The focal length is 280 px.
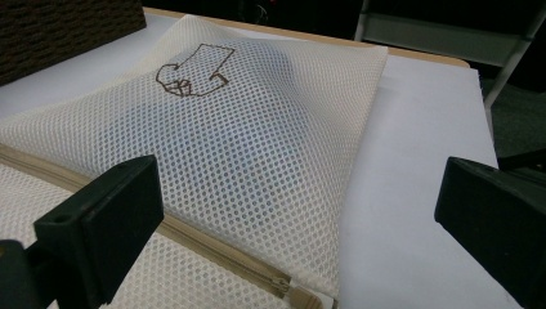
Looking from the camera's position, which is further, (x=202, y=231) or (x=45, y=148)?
(x=45, y=148)

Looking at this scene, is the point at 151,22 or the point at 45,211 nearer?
the point at 45,211

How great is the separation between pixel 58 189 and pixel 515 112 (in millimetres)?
1962

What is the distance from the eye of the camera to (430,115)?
0.987 ft

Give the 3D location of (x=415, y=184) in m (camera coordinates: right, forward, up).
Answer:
(0.117, 0.228, -0.025)

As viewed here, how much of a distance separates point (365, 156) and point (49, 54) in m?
0.423

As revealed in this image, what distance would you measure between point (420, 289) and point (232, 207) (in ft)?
0.405

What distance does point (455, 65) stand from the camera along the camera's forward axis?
1.327ft

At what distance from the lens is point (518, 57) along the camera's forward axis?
1261 millimetres

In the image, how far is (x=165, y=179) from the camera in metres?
0.178

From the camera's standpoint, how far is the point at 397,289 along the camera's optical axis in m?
0.167

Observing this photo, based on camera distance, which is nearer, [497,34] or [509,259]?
[509,259]

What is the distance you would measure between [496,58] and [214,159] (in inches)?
64.73

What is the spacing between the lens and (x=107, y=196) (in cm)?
6.7

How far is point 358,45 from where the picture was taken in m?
0.465

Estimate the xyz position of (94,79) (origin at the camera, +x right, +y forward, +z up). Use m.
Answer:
(-0.228, 0.356, 0.096)

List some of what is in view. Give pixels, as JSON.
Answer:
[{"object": "bag", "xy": [258, 129]}]

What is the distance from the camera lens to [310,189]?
180mm
